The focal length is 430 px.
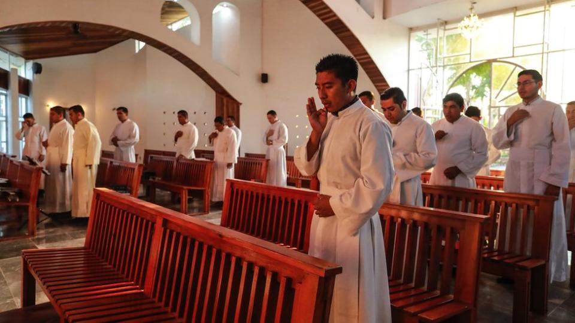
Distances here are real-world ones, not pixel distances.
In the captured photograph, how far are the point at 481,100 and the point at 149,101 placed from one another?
347 inches

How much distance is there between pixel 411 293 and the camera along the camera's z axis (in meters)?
2.26

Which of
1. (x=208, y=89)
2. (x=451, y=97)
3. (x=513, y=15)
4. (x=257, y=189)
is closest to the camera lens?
(x=257, y=189)

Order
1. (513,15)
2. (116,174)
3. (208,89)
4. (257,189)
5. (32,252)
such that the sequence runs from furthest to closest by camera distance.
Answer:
(208,89)
(513,15)
(116,174)
(257,189)
(32,252)

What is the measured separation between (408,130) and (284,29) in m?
8.73

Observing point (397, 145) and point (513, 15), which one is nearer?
point (397, 145)

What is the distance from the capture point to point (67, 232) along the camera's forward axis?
5.53 metres

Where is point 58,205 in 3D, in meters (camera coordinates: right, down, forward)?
(-3.55, 0.68, 6.65)

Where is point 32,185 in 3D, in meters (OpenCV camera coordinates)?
(-3.01, 0.28, 5.05)

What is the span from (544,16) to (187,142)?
23.1 feet

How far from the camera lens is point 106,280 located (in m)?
2.40

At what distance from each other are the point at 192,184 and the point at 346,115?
5.65 metres

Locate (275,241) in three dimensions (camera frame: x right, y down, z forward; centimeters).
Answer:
(-9, 57, 307)

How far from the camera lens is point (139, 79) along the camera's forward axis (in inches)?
502

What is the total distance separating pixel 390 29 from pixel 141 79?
7.40 meters

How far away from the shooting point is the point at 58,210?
6660 millimetres

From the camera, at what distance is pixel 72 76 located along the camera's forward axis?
14.6 m

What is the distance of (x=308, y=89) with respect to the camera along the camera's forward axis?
10930 millimetres

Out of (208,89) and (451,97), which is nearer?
(451,97)

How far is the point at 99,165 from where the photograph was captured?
739cm

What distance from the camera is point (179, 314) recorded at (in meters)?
1.95

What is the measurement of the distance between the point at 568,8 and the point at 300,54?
19.0 ft

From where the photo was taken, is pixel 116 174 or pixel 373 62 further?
pixel 373 62
